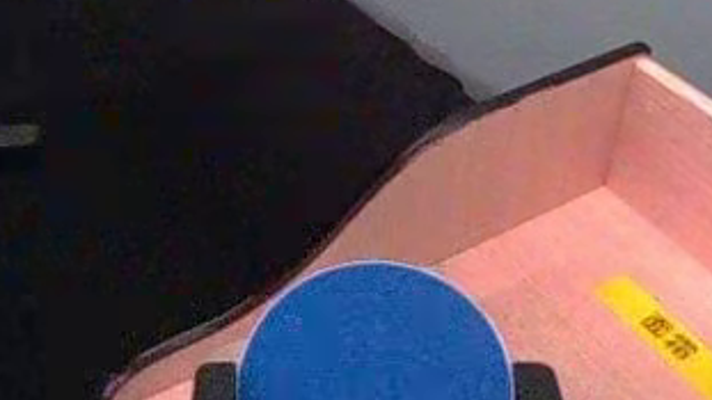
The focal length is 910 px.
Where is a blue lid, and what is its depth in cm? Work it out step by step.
Pixel: (376, 373)
Edge pixels: (239, 396), (511, 396)
Apparent size = 511 − 239 = 272 px
Physical size ≈ 4.6 cm
Depth = focal length × physical size ÷ apparent size = 910 × 4.6 ÷ 272 = 15.4 cm
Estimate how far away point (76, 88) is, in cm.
50.7
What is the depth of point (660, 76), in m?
0.276
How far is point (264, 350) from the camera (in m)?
0.156
